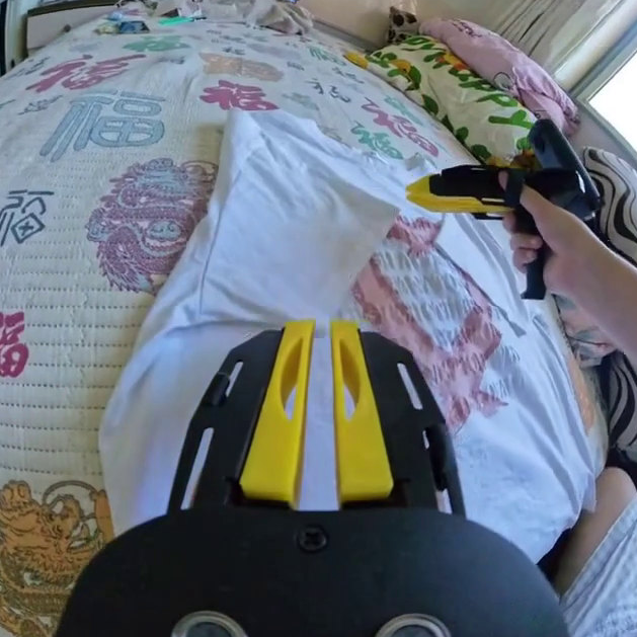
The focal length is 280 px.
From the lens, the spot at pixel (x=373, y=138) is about 17.4 inches away.
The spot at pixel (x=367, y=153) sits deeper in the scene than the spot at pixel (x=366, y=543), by 13.8 inches.
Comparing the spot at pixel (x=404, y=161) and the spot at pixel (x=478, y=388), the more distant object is the spot at pixel (x=404, y=161).
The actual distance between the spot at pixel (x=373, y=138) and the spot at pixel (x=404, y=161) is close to 2.8 inches.
